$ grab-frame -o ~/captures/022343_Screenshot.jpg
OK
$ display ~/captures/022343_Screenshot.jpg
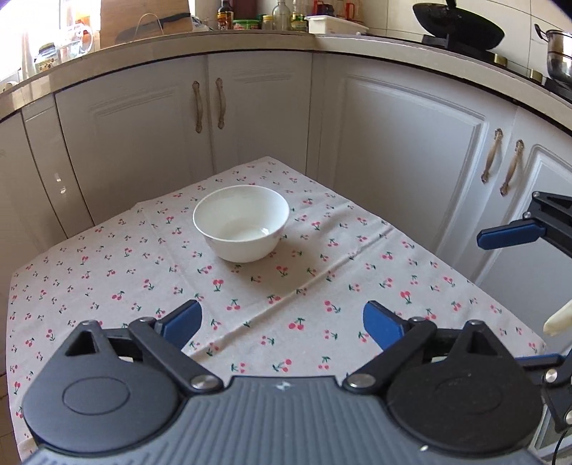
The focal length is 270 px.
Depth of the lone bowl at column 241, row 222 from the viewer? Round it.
~35 centimetres.
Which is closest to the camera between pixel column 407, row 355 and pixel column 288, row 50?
Pixel column 407, row 355.
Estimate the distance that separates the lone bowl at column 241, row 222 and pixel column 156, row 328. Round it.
~25 centimetres.
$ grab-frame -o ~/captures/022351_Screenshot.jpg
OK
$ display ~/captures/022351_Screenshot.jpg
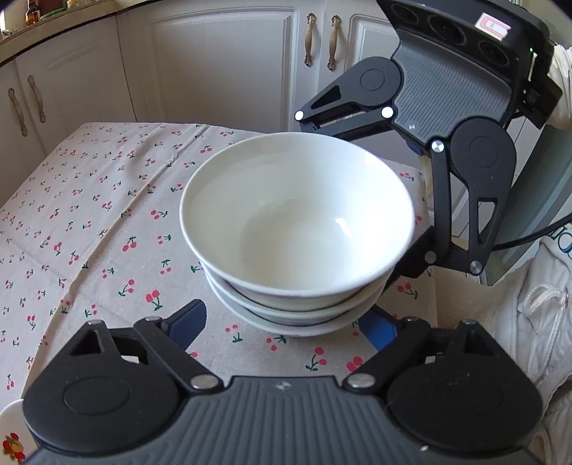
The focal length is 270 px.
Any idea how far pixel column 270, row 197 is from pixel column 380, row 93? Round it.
~10 centimetres.
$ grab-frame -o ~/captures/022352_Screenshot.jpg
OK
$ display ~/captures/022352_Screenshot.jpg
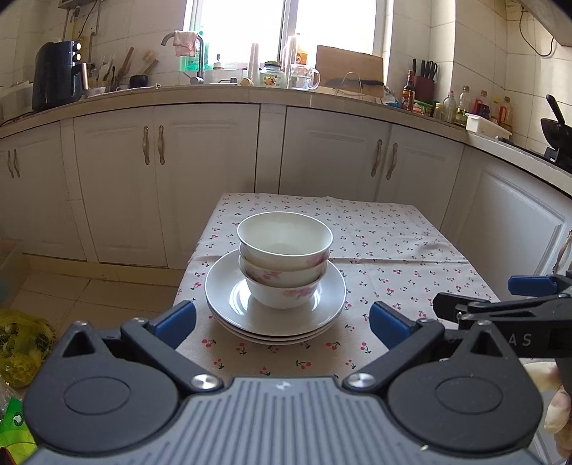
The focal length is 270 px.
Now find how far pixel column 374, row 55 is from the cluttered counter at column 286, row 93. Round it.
~76 centimetres.
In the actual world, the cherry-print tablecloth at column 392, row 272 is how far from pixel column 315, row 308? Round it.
~20 centimetres.
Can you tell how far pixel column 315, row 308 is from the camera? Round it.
~32 centimetres.
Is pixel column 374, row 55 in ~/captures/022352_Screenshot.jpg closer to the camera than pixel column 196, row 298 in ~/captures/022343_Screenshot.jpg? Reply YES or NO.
NO.
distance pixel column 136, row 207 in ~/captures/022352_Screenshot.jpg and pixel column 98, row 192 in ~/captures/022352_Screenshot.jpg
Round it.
~19 centimetres.
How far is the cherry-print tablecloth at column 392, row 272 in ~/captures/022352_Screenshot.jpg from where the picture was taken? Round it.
~44 centimetres.
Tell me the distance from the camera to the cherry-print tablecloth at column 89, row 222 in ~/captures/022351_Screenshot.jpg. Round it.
~23 centimetres.
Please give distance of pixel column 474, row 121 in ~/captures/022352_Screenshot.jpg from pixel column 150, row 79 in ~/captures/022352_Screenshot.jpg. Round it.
~154 centimetres.
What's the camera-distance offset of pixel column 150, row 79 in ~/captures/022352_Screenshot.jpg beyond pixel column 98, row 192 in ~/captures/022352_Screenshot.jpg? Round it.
~18 centimetres.
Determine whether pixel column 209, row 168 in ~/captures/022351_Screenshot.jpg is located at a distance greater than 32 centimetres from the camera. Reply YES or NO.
NO.
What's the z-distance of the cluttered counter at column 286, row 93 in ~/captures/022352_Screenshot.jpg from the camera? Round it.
~72 centimetres.
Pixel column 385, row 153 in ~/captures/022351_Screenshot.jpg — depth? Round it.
~66 centimetres.
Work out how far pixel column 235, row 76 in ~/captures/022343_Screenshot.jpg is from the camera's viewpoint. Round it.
~60 centimetres.
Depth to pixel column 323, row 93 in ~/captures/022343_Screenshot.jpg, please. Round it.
~76 centimetres.
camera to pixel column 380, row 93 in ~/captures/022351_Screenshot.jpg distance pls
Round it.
~14 centimetres.
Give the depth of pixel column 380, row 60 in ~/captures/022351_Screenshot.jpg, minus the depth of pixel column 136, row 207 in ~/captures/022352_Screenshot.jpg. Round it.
-78 centimetres.
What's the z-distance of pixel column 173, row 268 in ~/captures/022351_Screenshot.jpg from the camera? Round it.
~20 centimetres.
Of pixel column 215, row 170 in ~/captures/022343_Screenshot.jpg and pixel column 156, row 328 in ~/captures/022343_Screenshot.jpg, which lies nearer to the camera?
Pixel column 156, row 328 in ~/captures/022343_Screenshot.jpg.
